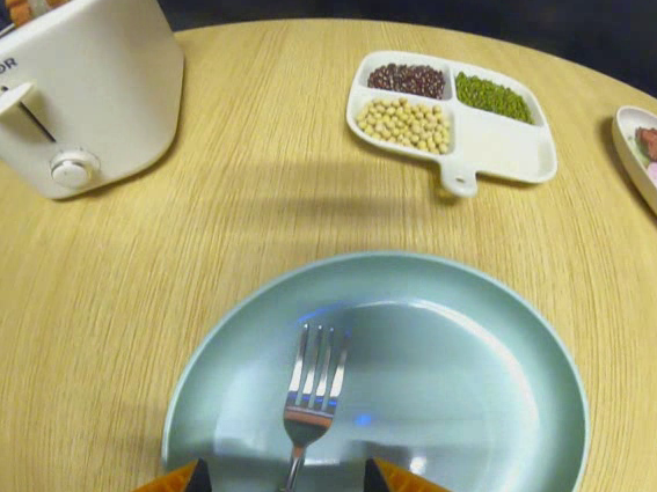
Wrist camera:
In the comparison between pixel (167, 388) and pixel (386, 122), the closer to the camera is pixel (167, 388).
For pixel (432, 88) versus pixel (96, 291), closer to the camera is pixel (96, 291).
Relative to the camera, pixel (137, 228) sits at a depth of 24.8 cm.
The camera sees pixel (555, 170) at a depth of 23.9 cm.
